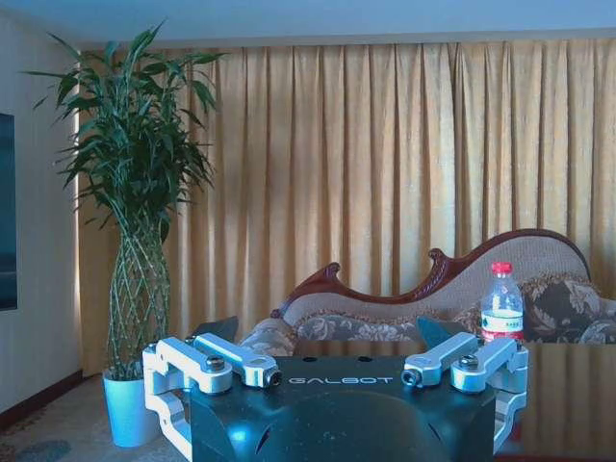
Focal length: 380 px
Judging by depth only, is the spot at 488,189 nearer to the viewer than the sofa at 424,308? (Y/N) N
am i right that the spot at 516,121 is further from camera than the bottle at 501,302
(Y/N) Y
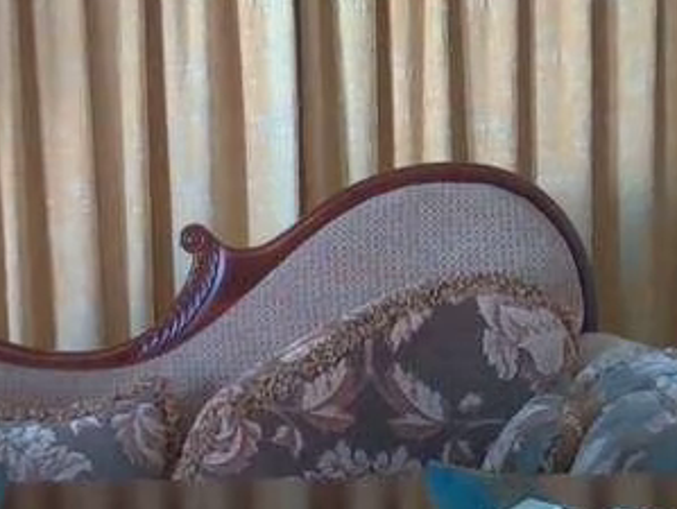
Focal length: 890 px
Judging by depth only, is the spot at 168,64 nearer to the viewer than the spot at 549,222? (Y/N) N
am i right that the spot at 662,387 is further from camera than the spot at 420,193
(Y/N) N
